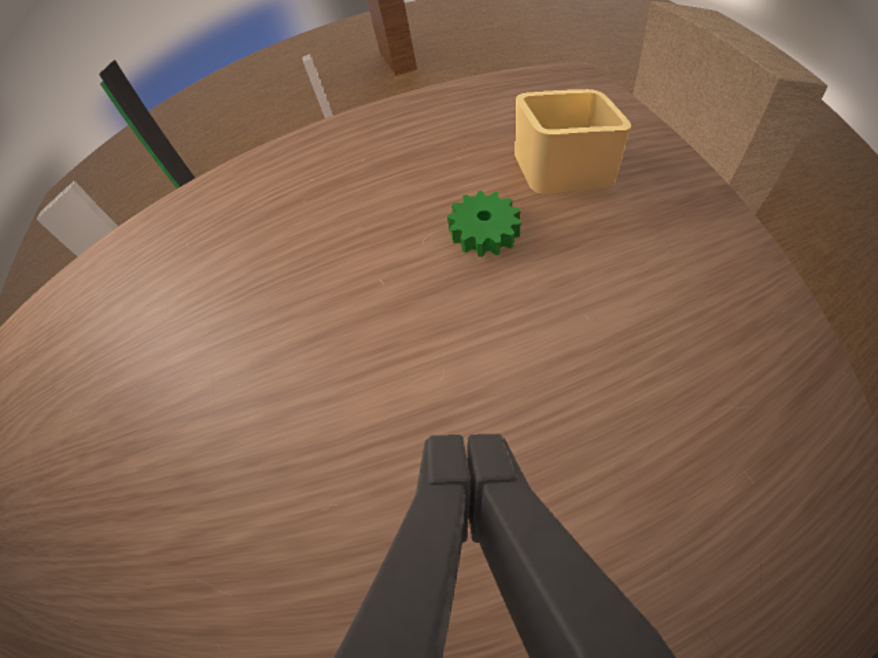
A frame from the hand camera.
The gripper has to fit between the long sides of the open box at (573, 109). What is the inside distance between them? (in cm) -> 4.6 cm
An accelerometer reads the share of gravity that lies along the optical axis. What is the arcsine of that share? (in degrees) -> 63 deg
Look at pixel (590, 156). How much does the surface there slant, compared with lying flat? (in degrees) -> 90 deg
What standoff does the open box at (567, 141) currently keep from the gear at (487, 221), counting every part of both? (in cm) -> 2.8 cm
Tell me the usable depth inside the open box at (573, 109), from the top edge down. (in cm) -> 4.8 cm
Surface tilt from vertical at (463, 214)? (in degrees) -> 88 deg
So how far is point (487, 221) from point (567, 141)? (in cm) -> 7.5 cm
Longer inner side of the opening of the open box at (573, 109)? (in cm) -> 6.0 cm
